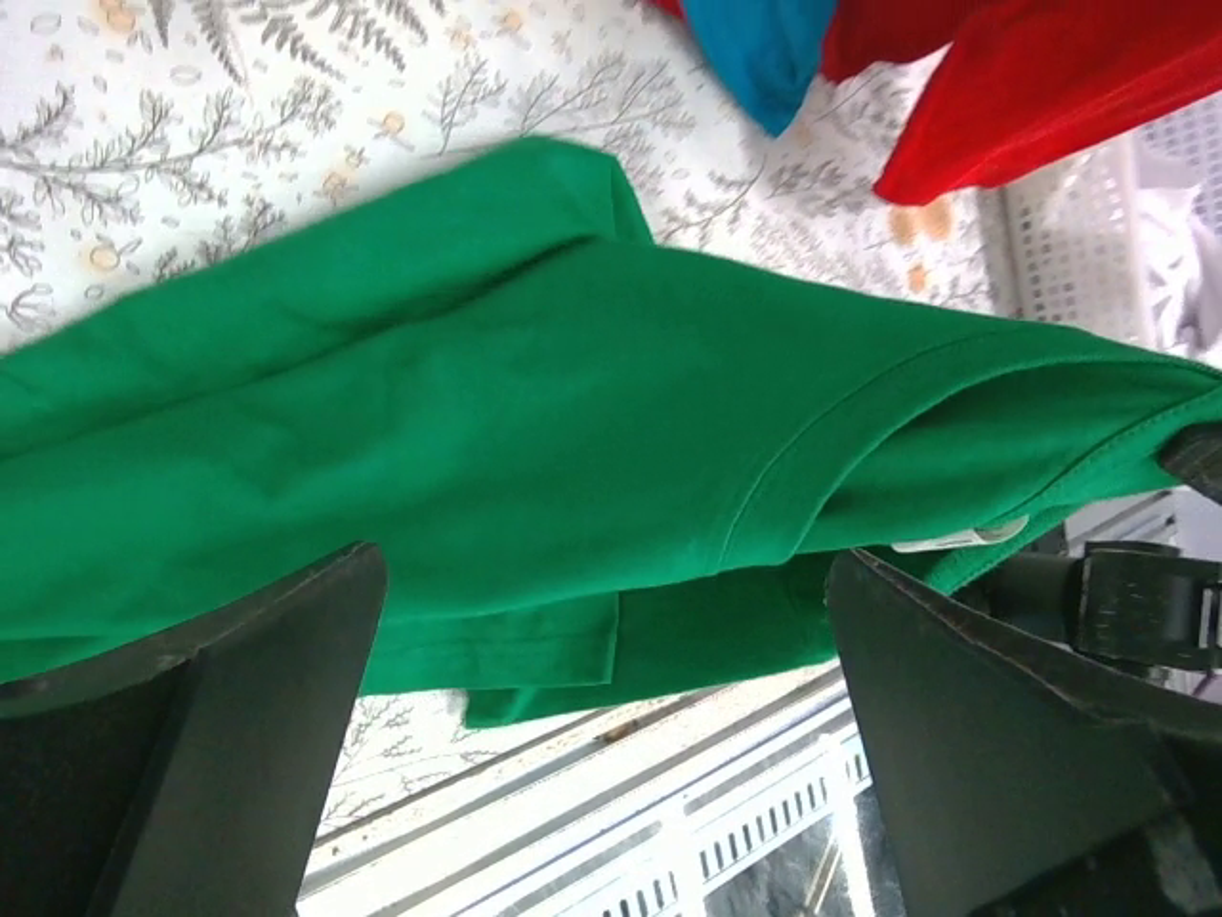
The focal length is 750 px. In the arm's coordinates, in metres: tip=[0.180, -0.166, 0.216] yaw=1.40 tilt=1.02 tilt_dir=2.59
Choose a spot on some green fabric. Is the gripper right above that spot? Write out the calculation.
Green fabric: at (608, 447)
Where the gripper would land: (391, 529)
Offset right in the image ≈ 0.061 m
Offset up in the image ≈ 0.030 m
Image right, in the arm's axes = (cos(yaw), sin(yaw)) = (cos(1.40), sin(1.40)) = (0.170, 0.985)
Image up, in the arm's axes = (-sin(yaw), cos(yaw)) = (-0.985, 0.170)
Move = offset right * image right + offset up * image up = 0.061 * (0.170, 0.985) + 0.030 * (-0.985, 0.170) = (-0.019, 0.065) m
Target = tip + move = (0.180, -0.166) + (-0.019, 0.065) = (0.161, -0.101) m
Length of the move = sqrt((-0.019)^2 + 0.065^2) = 0.068 m
Lined up (within 0.02 m)? 0.068 >= 0.02, so no
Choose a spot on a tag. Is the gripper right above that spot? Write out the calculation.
Tag: at (978, 535)
Where the gripper would land: (391, 529)
Offset right in the image ≈ 0.126 m
Offset up in the image ≈ 0.001 m
Image right, in the arm's axes = (cos(yaw), sin(yaw)) = (cos(1.40), sin(1.40)) = (0.170, 0.985)
Image up, in the arm's axes = (-sin(yaw), cos(yaw)) = (-0.985, 0.170)
Move = offset right * image right + offset up * image up = 0.126 * (0.170, 0.985) + 0.001 * (-0.985, 0.170) = (0.020, 0.124) m
Target = tip + move = (0.180, -0.166) + (0.020, 0.124) = (0.200, -0.042) m
Length of the move = sqrt(0.020^2 + 0.124^2) = 0.126 m
Lined up (within 0.02 m)? 0.126 >= 0.02, so no
